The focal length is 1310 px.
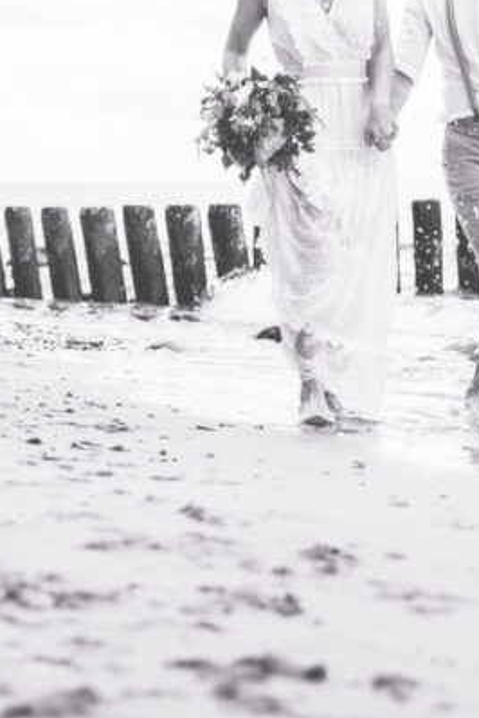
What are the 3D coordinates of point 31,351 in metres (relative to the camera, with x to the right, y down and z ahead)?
(-1.25, -0.05, 7.99)

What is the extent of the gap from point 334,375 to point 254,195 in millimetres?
850

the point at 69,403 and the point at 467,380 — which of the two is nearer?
the point at 69,403

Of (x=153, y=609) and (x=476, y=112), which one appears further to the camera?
(x=476, y=112)

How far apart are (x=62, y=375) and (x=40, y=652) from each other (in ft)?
15.0

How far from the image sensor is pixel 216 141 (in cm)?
529

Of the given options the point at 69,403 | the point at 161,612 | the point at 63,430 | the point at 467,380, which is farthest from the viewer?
the point at 467,380

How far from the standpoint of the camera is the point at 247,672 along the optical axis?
224cm

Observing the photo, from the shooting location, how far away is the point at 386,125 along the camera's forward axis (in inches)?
210

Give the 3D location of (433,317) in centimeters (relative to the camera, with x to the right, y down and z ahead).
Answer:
(166, -35, 1115)

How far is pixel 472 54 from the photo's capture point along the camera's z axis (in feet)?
17.1

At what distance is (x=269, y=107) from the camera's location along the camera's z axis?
16.8 feet

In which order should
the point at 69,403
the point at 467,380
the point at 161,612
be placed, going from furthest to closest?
the point at 467,380, the point at 69,403, the point at 161,612

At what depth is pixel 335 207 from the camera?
17.8ft

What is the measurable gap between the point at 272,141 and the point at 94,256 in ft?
25.2

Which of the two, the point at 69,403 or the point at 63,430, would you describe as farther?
the point at 69,403

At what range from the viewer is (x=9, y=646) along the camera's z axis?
7.63 ft

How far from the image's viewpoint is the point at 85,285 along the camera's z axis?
16.6m

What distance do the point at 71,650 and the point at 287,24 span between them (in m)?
3.55

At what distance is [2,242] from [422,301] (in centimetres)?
1491

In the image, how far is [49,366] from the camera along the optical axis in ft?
23.7

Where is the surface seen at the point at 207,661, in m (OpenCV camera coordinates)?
(-0.05, 0.51, 2.28)

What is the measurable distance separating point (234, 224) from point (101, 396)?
6362 mm
